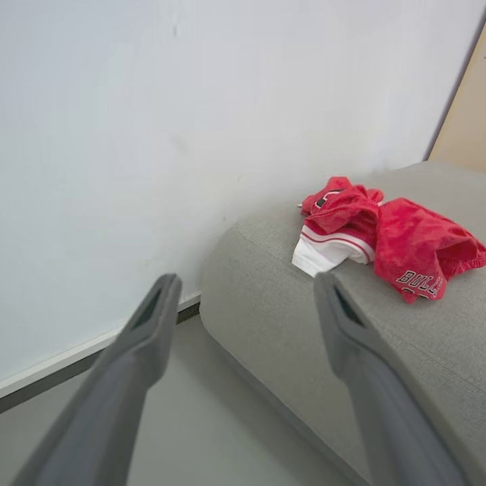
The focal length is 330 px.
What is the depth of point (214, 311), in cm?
62.8
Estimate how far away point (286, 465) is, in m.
0.57
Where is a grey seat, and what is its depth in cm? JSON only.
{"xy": [485, 343], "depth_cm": 39.6}
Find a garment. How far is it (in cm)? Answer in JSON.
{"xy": [428, 250], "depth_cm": 38.9}
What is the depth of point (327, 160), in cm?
95.2
